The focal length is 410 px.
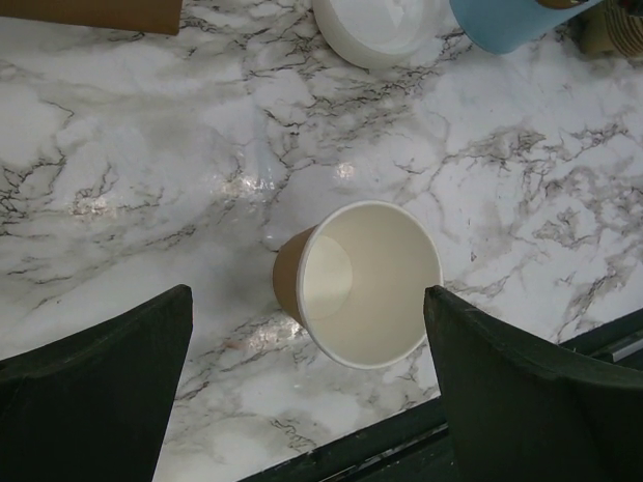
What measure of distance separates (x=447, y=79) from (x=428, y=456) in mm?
324

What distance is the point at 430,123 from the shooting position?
13.60 inches

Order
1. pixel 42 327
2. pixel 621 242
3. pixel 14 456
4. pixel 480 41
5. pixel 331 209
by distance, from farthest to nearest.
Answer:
pixel 621 242
pixel 480 41
pixel 331 209
pixel 42 327
pixel 14 456

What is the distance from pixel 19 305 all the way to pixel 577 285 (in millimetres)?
476

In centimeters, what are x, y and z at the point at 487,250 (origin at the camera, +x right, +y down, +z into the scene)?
(15.2, 0.9, 36.8)

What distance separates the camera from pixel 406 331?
0.23m

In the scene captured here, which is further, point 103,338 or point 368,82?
point 368,82

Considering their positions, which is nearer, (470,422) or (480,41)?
(470,422)

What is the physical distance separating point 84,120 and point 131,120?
0.03 metres

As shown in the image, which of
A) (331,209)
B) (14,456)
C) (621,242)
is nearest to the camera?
(14,456)

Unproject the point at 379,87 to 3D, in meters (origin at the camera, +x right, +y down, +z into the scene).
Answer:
(0.046, -0.123, 0.325)

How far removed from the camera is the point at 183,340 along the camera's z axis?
138 millimetres

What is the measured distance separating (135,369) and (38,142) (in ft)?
0.63

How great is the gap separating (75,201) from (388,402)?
262 millimetres

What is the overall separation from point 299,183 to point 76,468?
0.768 feet

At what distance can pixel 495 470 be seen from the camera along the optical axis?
88 mm

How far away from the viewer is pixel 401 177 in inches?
13.06

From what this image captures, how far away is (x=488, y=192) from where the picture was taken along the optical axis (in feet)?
1.22

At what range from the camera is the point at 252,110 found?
28.3 cm

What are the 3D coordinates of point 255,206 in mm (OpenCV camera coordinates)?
(-45, -24, 281)

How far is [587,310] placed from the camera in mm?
423

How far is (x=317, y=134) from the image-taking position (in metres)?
0.30

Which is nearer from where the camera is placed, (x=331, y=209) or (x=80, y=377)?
(x=80, y=377)
